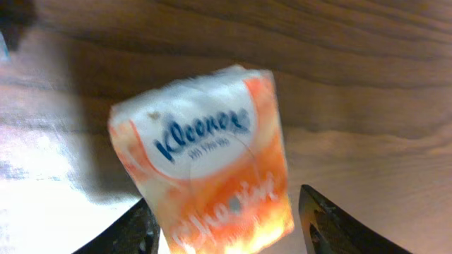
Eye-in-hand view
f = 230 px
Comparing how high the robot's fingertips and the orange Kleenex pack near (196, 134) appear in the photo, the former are lower.
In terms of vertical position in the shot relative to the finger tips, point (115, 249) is further down.
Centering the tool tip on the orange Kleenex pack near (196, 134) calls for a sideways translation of 0.8 centimetres to the left.
